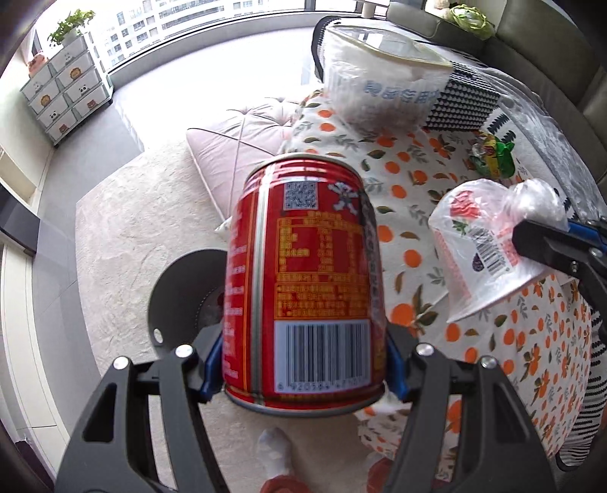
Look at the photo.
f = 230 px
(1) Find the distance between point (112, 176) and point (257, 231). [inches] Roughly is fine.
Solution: 45 inches
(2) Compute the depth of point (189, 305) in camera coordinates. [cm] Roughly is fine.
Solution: 46 centimeters
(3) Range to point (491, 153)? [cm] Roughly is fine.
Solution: 24 centimeters
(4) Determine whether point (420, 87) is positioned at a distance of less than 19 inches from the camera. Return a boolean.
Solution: True
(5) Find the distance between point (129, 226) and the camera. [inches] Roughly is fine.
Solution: 26 inches
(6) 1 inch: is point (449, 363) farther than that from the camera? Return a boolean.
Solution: True
